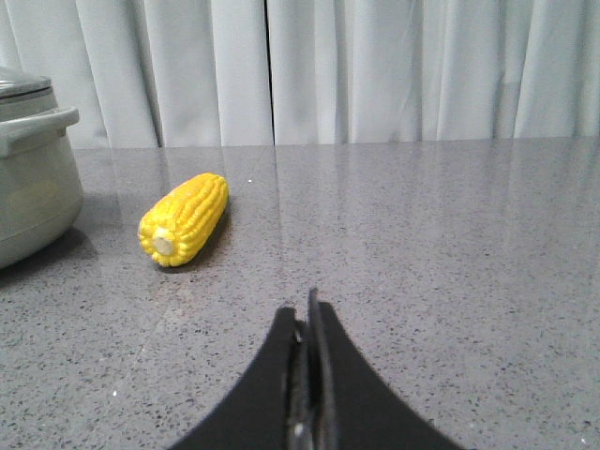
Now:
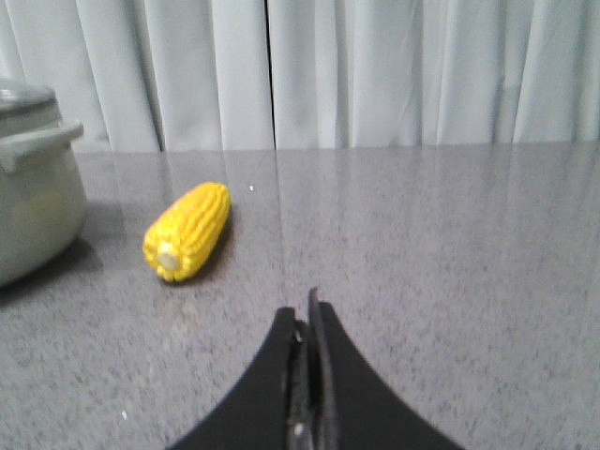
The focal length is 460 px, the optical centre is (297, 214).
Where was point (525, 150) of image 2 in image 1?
[526, 144]
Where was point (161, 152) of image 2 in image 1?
[160, 147]
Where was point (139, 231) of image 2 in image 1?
[135, 220]
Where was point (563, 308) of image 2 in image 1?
[568, 292]
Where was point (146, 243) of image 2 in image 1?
[141, 228]
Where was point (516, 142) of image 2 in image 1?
[517, 136]
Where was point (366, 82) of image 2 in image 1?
[365, 77]
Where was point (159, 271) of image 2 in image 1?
[155, 256]
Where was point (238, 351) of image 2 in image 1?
[234, 332]
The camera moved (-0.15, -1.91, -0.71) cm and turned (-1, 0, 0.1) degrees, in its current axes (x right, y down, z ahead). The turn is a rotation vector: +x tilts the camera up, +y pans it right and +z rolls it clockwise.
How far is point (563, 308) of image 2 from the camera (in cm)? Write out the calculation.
Same point in image 1: (568, 292)
Lens distortion: small
With the camera's turn undone = (568, 292) rotated by (1, 0, -0.1) degrees = (567, 283)
Parallax in y = 283 − 308 = -25 px
Pixels from centre = 283 − 214 = 69 px
Depth = (focal length × move down − pixels from centre × move ahead) ÷ parallax = (460 × (-1.91) − 69 × (-0.71)) ÷ (-25) = (-878.6 − (-48.99)) ÷ (-25) = -829.61 ÷ (-25) = 33.2 cm
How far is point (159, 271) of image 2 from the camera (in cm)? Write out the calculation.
Same point in image 1: (155, 256)
Lens distortion: small
With the camera's turn undone = (155, 256) rotated by (1, 0, -0.1) degrees = (155, 248)
Parallax in y = 248 − 271 = -23 px
Pixels from centre = 248 − 214 = 34 px
Depth = (focal length × move down − pixels from centre × move ahead) ÷ parallax = (460 × (-1.91) − 34 × (-0.71)) ÷ (-23) = (-878.6 − (-24.14)) ÷ (-23) = -854.46 ÷ (-23) = 37.2 cm
